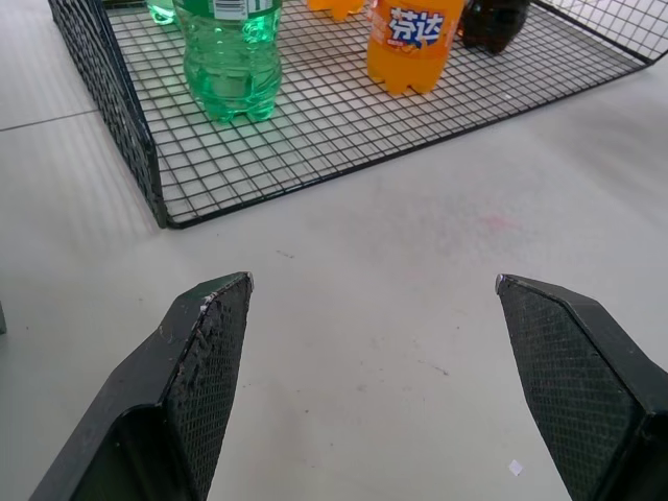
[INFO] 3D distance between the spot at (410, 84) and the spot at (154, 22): 226 mm
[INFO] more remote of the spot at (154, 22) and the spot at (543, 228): The spot at (154, 22)
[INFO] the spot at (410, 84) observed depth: 316 mm
